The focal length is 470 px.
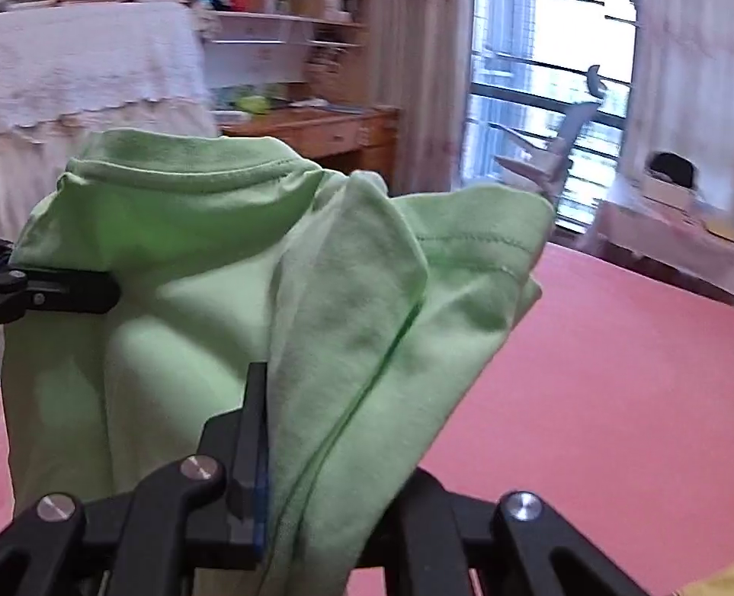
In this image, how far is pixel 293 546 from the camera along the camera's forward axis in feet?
0.25

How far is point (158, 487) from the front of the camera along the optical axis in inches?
2.74

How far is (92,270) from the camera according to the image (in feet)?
0.46

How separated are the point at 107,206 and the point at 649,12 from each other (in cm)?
245.4

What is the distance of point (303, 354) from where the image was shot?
0.10 metres

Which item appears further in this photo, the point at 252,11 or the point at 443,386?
the point at 252,11

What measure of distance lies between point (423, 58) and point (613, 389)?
6.793 ft

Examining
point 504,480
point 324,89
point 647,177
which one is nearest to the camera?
point 504,480

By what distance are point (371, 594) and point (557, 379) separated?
0.55 meters

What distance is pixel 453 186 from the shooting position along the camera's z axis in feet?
8.39

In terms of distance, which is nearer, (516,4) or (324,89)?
(516,4)

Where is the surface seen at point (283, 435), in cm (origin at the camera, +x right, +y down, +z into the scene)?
(-1.6, 2.8, 8.9)

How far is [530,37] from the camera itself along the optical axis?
2131 mm

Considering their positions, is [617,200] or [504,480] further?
[617,200]

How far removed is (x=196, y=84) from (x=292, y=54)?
1177mm

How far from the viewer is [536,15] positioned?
2.05m

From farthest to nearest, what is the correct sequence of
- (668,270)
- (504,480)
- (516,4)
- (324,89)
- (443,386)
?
1. (324,89)
2. (516,4)
3. (668,270)
4. (504,480)
5. (443,386)

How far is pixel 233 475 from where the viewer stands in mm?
77

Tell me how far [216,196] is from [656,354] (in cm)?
107.8

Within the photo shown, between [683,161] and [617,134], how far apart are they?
549mm

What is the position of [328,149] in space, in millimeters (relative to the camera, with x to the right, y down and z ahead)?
(-167, -673, 2039)

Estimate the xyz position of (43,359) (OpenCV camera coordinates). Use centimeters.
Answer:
(-11.4, 2.5, 13.6)

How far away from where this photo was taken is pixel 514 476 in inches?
25.39
